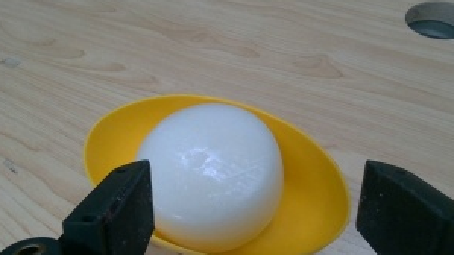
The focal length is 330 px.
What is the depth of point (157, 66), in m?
0.27
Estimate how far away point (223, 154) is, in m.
0.14
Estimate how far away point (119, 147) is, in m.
0.17
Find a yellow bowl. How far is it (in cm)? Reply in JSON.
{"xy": [308, 222], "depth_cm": 14.4}
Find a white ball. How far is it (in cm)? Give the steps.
Location: (210, 151)
Opposite edges: (195, 107), (234, 247)
Apparent span = √((234 - 195)² + (247 - 107)²) = 145 px
True span ≈ 6.6 cm
Depth = focal length × true span / apparent span = 330 × 6.6 / 145 = 15.0 cm
